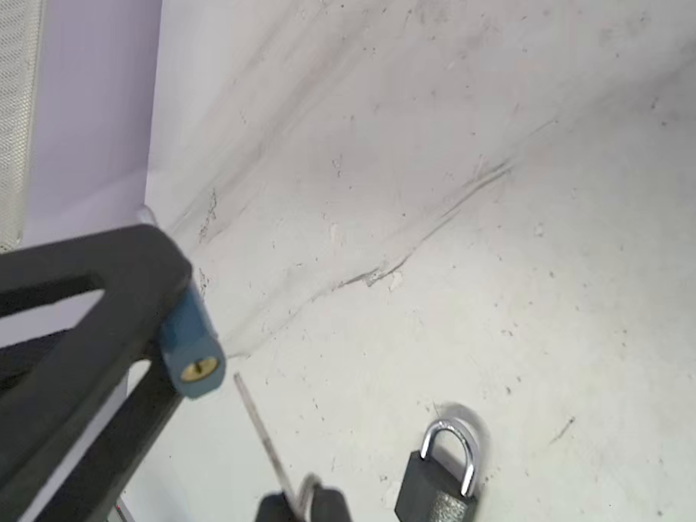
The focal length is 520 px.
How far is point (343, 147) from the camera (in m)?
0.297
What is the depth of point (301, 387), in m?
0.310
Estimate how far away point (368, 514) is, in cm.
25.6
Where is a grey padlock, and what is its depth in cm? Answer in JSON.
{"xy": [437, 497], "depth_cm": 20.9}
